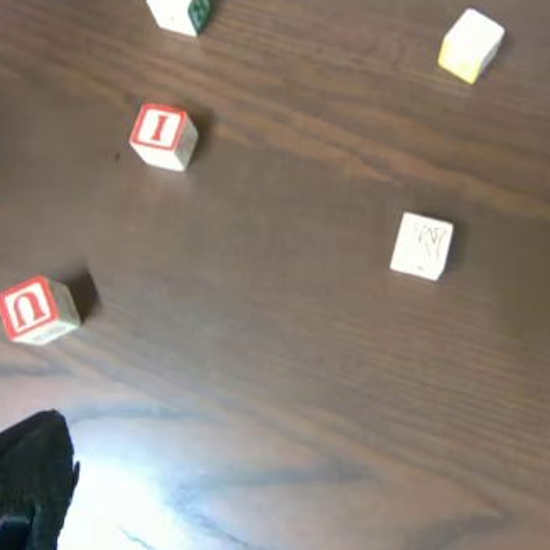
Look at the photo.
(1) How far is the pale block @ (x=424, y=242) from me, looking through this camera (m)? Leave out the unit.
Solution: 0.325
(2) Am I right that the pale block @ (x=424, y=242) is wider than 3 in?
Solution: No
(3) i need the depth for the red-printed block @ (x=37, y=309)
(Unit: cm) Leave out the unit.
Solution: 32.0
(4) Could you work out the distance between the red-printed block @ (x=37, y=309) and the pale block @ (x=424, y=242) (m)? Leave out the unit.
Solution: 0.231
